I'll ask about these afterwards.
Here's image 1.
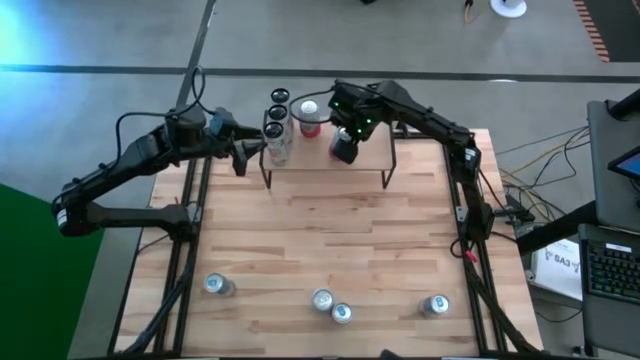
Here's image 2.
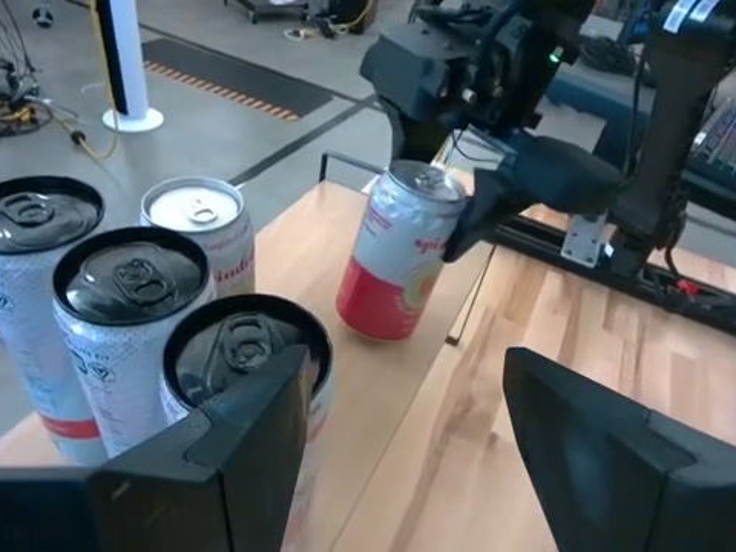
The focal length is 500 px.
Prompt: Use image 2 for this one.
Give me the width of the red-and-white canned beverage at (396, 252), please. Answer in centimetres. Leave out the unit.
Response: 6.0

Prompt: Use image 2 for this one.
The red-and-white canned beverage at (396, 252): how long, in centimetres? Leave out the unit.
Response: 13.0

